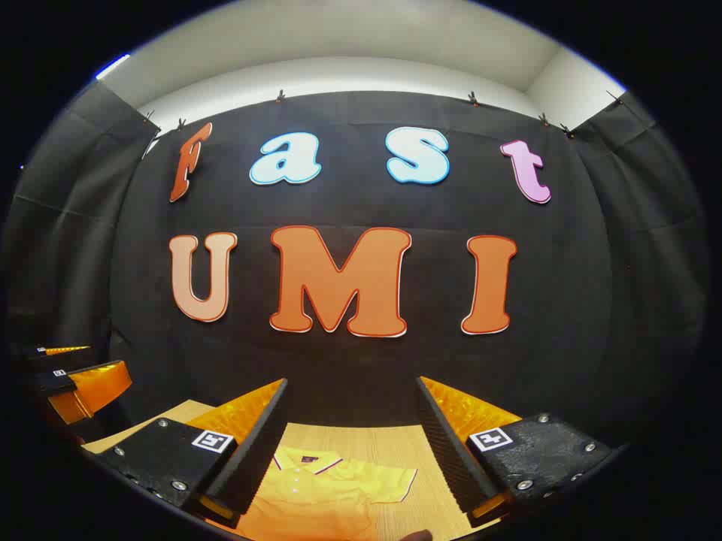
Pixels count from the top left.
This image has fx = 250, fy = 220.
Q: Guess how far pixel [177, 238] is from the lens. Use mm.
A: 611
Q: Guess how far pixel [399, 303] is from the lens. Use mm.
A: 598
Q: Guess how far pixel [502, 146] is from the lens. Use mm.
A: 649
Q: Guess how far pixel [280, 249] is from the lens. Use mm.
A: 602
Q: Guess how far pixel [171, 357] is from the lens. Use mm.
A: 590
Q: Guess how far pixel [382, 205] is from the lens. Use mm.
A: 626
